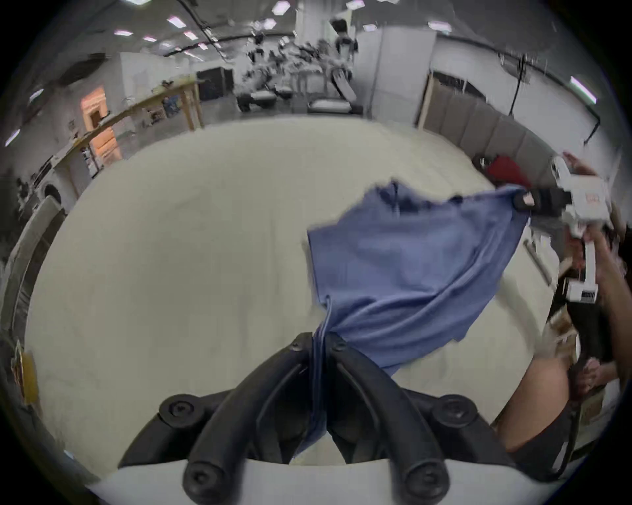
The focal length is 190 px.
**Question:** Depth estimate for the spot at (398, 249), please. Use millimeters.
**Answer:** The camera is separated from the spot at (398, 249) by 222 mm.

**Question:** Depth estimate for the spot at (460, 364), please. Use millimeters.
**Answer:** The camera is separated from the spot at (460, 364) by 147 mm.

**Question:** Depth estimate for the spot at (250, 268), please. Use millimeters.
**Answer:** The camera is separated from the spot at (250, 268) by 214 mm.

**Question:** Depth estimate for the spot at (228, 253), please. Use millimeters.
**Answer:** The camera is separated from the spot at (228, 253) by 225 mm.

